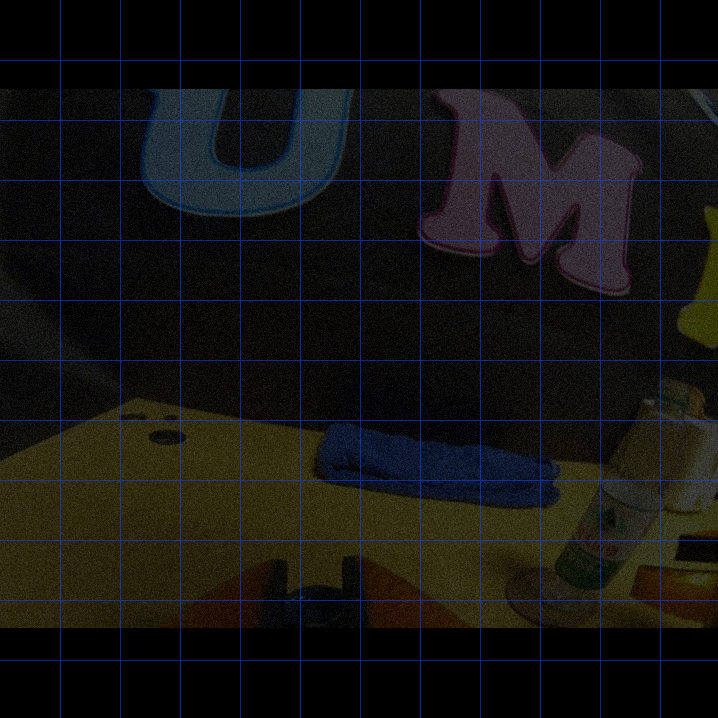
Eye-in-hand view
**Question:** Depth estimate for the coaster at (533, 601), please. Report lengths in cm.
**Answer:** It's 23.4 centimetres away.

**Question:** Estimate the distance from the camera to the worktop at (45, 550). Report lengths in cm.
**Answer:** Roughly 19.0 centimetres from the viewpoint.

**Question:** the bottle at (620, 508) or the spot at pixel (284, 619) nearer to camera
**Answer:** Pretty sure it's the spot at pixel (284, 619).

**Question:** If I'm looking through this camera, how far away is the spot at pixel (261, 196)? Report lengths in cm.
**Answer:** The spot at pixel (261, 196) sits about 45.0 centimetres away.

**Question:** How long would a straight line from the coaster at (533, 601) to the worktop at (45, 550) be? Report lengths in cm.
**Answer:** I get 41.3 centimetres.

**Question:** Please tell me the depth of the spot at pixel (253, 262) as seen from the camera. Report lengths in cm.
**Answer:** Its depth is about 49.2 centimetres.

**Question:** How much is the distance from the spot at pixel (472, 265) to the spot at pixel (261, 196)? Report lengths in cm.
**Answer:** I get 29.6 centimetres.

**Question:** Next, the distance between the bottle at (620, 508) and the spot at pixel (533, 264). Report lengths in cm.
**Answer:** Approximately 38.7 centimetres.

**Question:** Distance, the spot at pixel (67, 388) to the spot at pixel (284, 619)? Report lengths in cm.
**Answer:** I get 67.4 centimetres.

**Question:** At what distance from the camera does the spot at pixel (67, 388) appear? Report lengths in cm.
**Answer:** The camera is 53.7 centimetres from the spot at pixel (67, 388).

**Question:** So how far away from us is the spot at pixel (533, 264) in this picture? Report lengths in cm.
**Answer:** The camera is 48.2 centimetres from the spot at pixel (533, 264).

